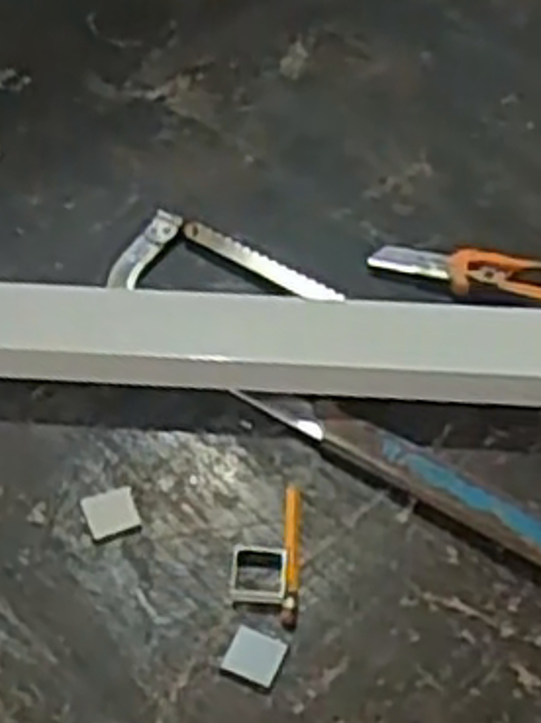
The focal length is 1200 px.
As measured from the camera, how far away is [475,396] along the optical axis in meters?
0.678

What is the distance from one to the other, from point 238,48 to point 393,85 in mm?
118

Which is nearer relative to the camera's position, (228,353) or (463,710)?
(463,710)

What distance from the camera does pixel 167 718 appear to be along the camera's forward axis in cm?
56.7

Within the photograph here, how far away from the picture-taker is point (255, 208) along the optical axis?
0.773m

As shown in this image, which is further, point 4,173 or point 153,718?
point 4,173

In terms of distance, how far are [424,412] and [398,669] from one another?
15.2 cm

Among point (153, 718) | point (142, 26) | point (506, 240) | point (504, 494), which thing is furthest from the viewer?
point (142, 26)

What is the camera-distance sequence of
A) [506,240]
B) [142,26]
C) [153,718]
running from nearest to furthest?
[153,718] < [506,240] < [142,26]

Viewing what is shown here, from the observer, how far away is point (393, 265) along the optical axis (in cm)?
75.5

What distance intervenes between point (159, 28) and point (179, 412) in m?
0.368

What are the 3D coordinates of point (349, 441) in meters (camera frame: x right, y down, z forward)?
(0.043, 0.044, 0.664)

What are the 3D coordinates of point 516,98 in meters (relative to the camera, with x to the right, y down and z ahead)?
(0.177, -0.190, 0.883)

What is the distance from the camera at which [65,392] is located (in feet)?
2.242

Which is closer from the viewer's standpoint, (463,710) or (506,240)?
(463,710)

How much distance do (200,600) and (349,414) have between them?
140 millimetres

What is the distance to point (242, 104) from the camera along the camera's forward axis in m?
0.862

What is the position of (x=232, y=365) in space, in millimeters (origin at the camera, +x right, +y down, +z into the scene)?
(-21, 2, 669)

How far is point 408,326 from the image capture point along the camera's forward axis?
26.73 inches

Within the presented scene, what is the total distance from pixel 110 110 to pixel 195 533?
0.357 meters

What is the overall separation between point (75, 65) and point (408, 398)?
14.99 inches

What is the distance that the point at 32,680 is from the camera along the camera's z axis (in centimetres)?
58.0

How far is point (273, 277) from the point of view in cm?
74.9
